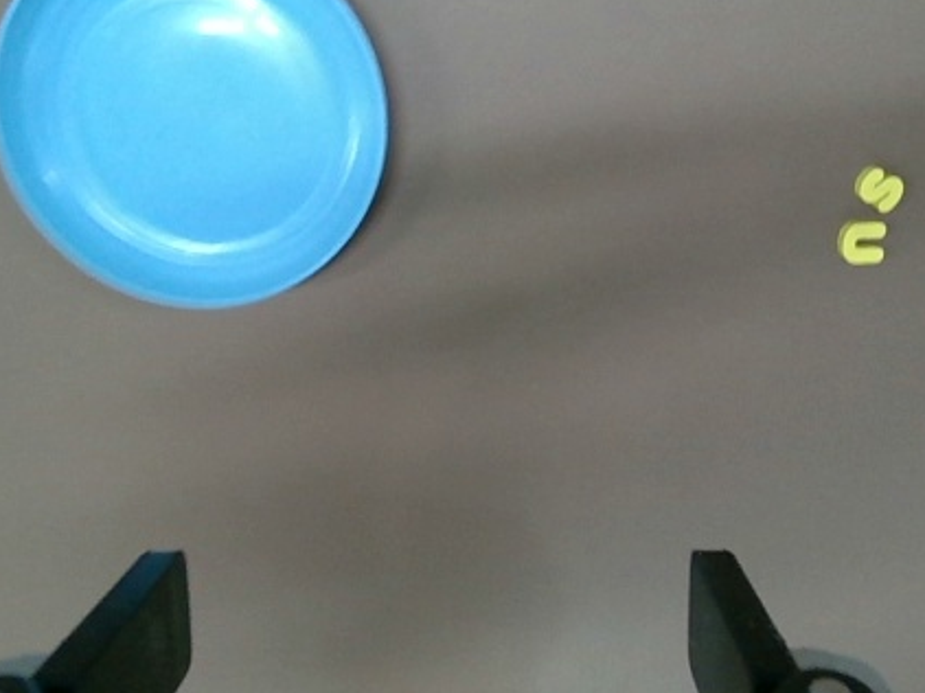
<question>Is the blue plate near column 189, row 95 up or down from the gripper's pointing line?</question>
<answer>up</answer>
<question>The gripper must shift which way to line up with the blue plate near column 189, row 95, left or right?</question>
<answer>left</answer>
